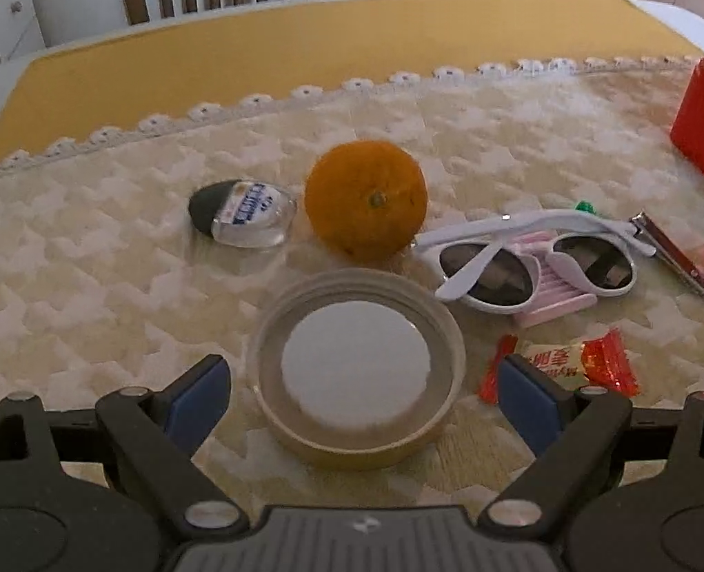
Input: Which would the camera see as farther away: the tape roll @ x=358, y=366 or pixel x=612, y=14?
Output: Pixel x=612, y=14
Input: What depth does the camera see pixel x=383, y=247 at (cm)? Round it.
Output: Approximately 21 cm
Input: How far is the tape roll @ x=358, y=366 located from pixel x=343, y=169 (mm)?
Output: Approximately 81 mm
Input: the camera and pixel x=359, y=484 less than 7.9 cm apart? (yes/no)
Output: No
